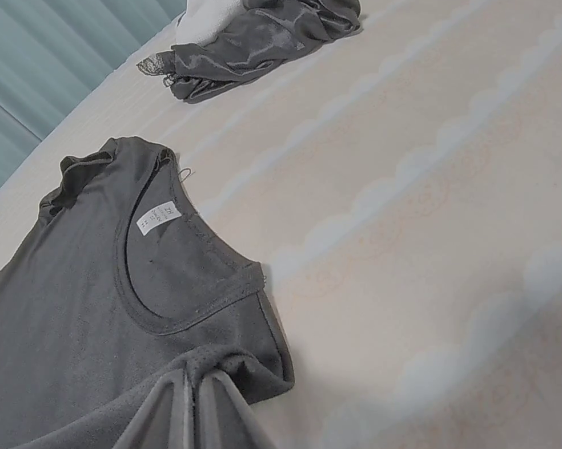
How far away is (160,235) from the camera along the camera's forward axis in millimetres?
177

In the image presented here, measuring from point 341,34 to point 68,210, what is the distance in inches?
14.50

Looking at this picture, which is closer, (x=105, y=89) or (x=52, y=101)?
(x=105, y=89)

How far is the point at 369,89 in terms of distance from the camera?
19.7cm

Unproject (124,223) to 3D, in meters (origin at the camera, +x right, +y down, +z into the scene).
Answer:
(-0.121, 0.000, 0.210)

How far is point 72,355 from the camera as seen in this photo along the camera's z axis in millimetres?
148

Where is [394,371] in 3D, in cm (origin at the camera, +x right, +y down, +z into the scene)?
(4.3, 5.1, 10.2)

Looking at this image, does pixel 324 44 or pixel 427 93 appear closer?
pixel 427 93

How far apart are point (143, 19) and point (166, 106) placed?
1.29 metres

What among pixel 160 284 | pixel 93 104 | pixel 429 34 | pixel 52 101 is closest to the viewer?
pixel 160 284

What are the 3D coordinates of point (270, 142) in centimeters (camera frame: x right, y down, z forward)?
(-0.6, -5.8, 21.0)

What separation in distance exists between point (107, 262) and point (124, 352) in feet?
0.27

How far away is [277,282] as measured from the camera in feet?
0.47

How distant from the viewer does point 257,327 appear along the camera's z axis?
0.12m

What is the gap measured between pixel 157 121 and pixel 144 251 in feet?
0.76

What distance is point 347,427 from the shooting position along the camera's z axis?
9.6 centimetres

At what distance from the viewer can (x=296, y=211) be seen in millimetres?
165

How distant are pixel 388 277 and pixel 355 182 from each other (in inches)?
2.19

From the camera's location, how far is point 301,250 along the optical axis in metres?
0.15

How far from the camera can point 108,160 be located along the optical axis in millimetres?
309

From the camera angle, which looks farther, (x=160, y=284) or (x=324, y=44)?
(x=324, y=44)

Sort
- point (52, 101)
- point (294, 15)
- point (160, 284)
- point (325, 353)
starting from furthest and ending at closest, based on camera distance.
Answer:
point (52, 101), point (294, 15), point (160, 284), point (325, 353)

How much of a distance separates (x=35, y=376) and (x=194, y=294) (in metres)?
0.15
